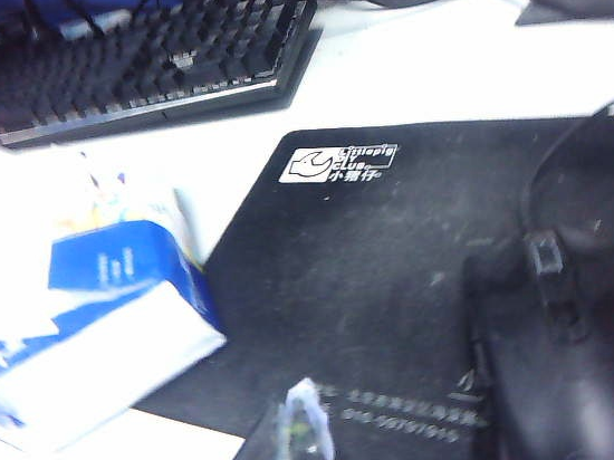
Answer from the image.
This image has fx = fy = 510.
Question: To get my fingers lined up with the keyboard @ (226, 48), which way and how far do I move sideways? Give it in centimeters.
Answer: 8.1 cm left

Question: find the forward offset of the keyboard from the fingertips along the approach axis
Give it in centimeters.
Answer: 34.1 cm

